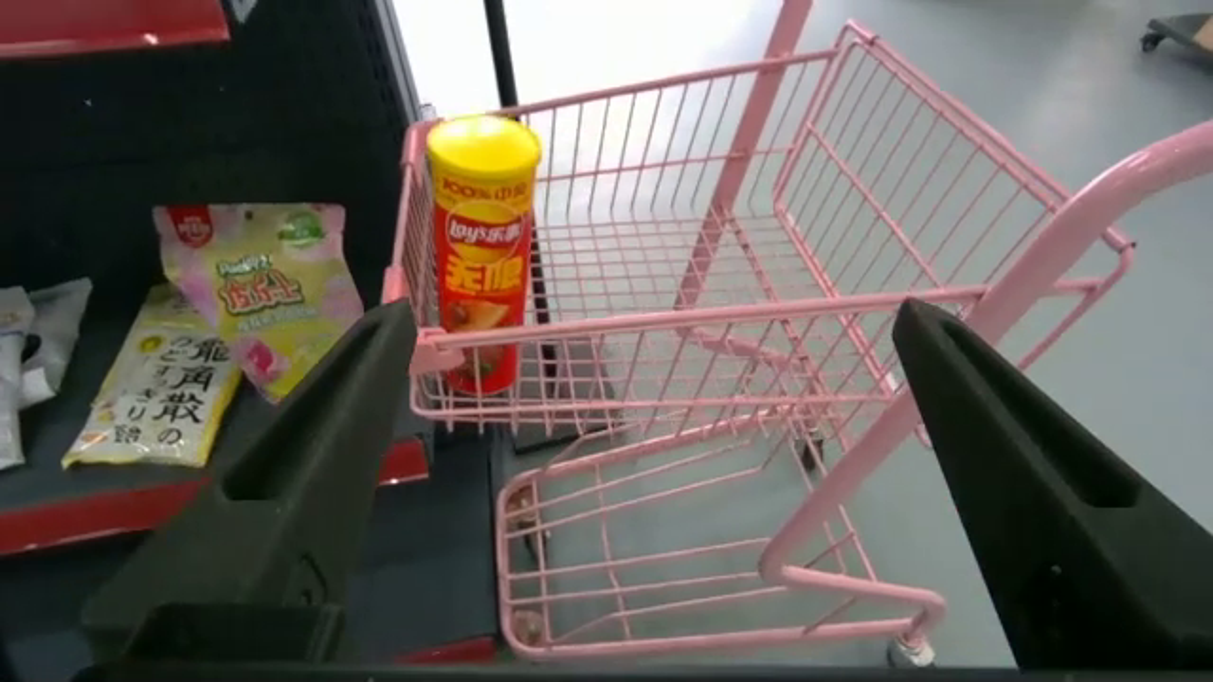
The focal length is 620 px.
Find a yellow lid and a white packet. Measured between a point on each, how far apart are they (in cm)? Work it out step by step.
Yellow lid: pixel (486, 144), depth ≈ 36.9 cm
White packet: pixel (61, 302), depth ≈ 71.0 cm
Offset across the image ≈ 55.7 cm
Depth offset = 71.0 - 36.9 = 34.1 cm
Straight-line distance = √(offset across the image² + depth offset²) = √(55.7² + 34.1²) = 65.3 cm
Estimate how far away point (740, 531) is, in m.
1.061
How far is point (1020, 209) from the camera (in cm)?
171.6
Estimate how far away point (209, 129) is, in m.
0.646
